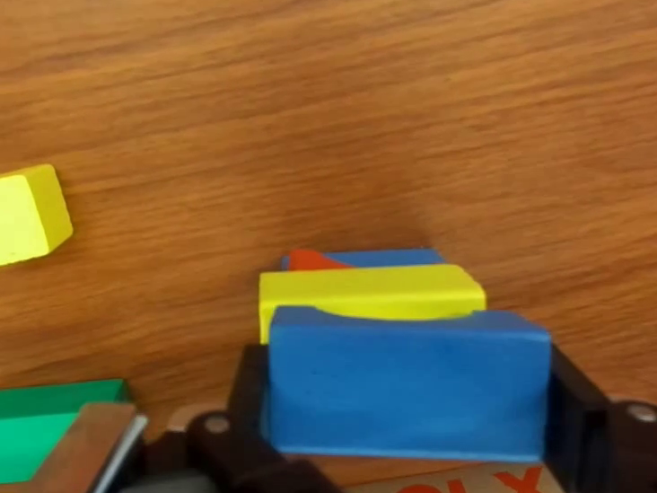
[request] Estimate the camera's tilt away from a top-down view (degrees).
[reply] 15
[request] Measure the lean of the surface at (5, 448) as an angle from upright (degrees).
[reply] 86
